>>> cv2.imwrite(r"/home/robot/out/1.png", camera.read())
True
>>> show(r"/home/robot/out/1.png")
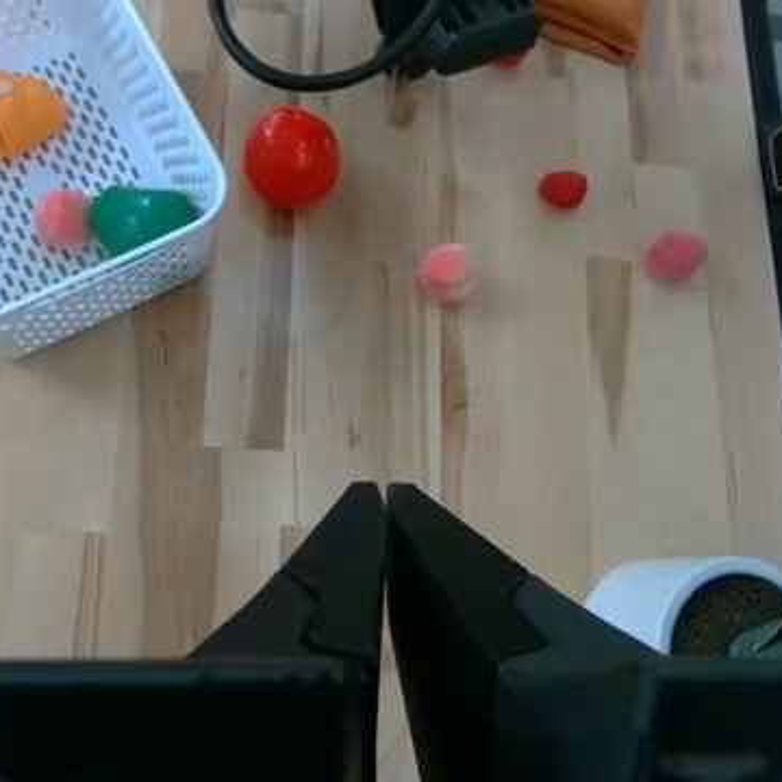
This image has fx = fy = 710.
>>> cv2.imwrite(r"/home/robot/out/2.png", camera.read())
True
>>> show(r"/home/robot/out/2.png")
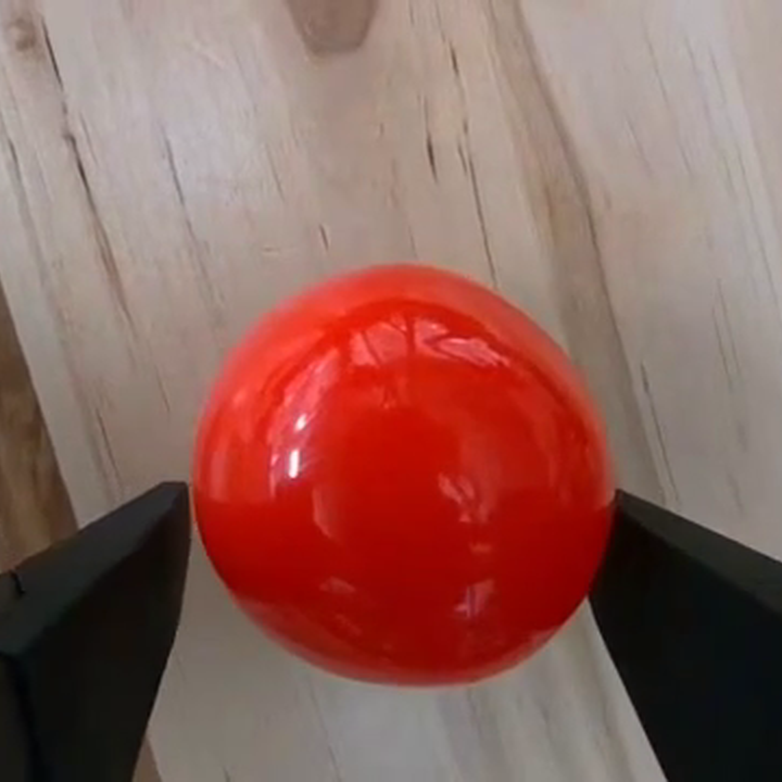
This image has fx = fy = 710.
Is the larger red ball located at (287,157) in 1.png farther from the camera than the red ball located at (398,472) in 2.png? yep
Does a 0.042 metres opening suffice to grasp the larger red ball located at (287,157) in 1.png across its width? nope
